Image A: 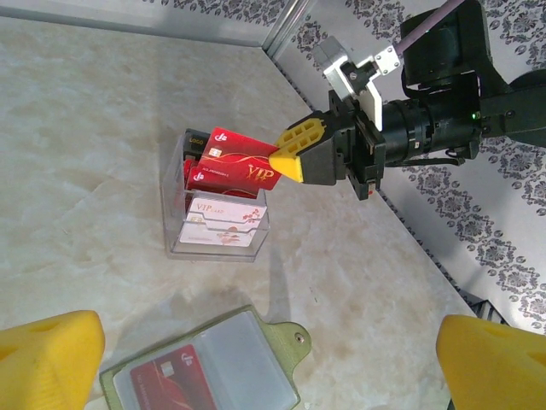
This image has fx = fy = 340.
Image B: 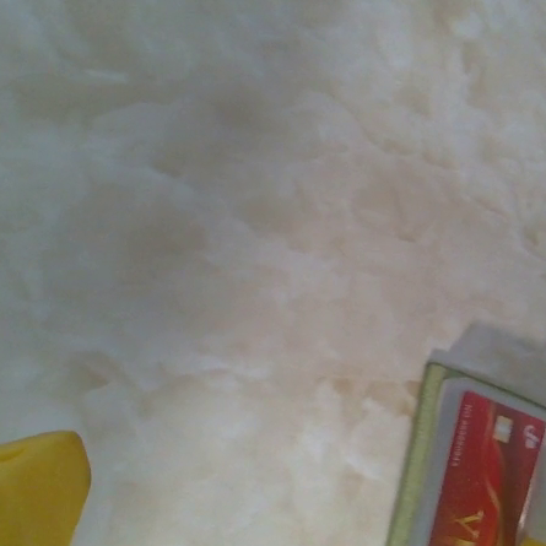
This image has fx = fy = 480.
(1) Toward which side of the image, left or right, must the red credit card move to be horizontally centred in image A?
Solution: right
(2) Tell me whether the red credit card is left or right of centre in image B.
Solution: right
